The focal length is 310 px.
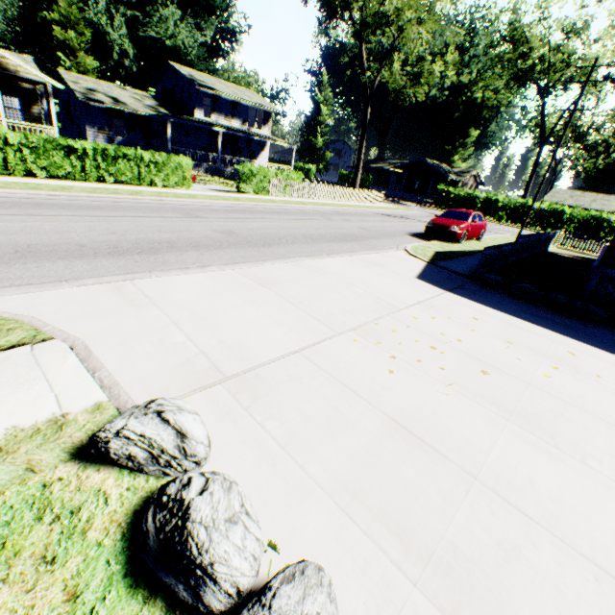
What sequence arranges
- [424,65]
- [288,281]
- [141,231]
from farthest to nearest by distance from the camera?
[424,65] → [141,231] → [288,281]

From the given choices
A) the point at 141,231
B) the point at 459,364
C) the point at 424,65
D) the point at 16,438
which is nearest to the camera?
the point at 16,438

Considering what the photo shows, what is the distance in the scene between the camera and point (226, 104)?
3438 cm

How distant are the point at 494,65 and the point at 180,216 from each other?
6033cm

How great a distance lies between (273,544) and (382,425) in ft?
5.54

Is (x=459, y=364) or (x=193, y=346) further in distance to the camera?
(x=459, y=364)

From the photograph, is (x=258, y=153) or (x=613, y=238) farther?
(x=258, y=153)

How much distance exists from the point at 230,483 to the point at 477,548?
1955 mm

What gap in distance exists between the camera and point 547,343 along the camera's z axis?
6.20 m

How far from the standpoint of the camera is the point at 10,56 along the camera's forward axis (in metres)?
17.4

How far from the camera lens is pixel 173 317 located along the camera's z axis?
15.2 feet

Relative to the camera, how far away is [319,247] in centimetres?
1049

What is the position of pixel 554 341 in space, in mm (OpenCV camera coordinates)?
(5111, 705, 6352)

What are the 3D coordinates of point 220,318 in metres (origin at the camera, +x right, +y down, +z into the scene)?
(-1.38, 0.17, 4.86)

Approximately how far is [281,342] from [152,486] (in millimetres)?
2492

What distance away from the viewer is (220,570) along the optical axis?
172 cm

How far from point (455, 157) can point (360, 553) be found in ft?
268

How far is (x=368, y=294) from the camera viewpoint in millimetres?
7020

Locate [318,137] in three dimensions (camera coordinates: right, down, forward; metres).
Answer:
(2.20, -33.78, 61.25)

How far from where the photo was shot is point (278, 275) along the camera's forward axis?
7.12 m

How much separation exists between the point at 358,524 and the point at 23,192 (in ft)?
47.3

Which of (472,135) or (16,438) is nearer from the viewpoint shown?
(16,438)

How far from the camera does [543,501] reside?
284cm
